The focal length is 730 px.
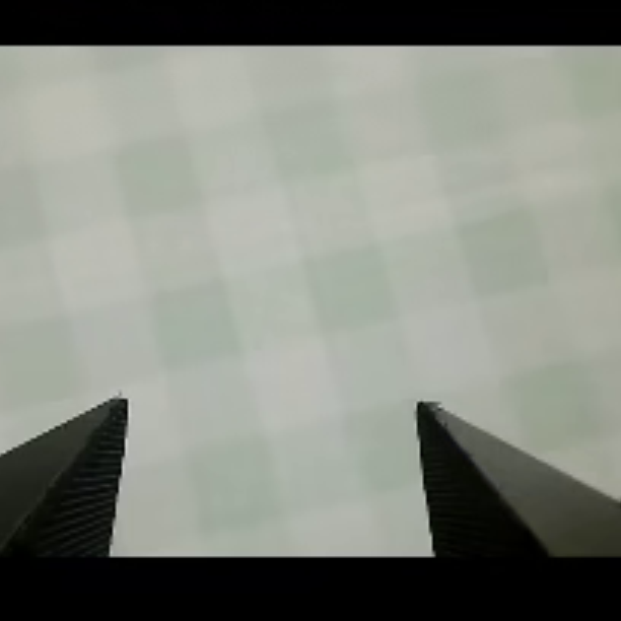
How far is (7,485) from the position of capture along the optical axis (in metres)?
0.09

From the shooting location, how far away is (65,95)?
0.37m

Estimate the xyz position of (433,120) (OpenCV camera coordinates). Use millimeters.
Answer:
(63, -98, 380)

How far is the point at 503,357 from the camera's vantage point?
0.36 m

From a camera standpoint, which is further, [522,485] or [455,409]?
[455,409]

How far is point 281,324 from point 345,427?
0.06 meters

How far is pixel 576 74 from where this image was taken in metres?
0.39

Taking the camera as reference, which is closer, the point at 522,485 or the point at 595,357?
the point at 522,485

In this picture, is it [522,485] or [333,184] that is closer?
[522,485]

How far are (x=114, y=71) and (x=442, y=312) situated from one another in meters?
0.21

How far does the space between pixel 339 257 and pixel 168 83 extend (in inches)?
4.93

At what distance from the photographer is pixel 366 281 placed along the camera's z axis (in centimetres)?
36.1

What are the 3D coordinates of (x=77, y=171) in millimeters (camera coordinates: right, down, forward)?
(-116, -69, 360)

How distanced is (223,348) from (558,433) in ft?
0.54

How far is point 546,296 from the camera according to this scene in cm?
36.6

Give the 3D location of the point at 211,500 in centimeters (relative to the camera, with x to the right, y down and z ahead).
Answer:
(-4.6, 8.8, 33.7)

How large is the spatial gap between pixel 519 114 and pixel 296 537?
241mm

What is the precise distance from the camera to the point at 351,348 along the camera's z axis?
1.162 ft

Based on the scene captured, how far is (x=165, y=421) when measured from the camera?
0.34 metres

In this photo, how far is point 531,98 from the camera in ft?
1.27

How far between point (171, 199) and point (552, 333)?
0.20 m
